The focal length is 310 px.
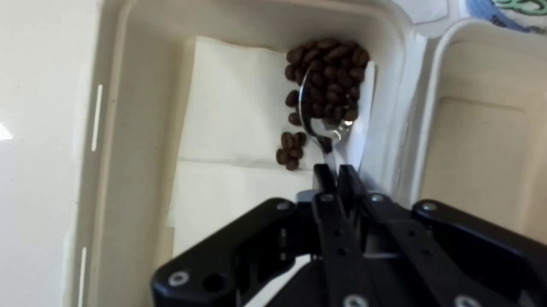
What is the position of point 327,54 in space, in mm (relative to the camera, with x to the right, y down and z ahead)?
(30, -58, 180)

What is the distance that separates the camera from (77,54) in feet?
0.62

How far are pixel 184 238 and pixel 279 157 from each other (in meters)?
0.08

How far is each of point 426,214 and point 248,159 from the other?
0.375ft

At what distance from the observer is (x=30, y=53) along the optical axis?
0.19 meters

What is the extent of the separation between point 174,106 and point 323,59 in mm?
95

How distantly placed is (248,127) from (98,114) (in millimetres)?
84

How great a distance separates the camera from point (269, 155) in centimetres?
20.2

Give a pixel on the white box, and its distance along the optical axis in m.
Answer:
[107,170], 0.180 m

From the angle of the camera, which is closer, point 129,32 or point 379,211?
point 379,211

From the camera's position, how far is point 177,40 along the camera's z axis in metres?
0.19

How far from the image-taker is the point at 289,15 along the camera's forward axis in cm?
16.2

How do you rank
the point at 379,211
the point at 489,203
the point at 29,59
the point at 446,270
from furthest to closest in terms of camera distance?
the point at 489,203 → the point at 29,59 → the point at 379,211 → the point at 446,270

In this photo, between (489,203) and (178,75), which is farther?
(489,203)

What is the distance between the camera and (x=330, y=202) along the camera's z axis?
12.5 cm

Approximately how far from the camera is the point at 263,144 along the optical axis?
20.1cm

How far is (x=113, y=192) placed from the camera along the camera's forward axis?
0.18 m

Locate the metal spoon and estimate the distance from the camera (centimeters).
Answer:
[314, 128], 19.0 centimeters

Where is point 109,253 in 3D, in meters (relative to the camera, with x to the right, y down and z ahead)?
(-0.097, 0.058, 0.182)
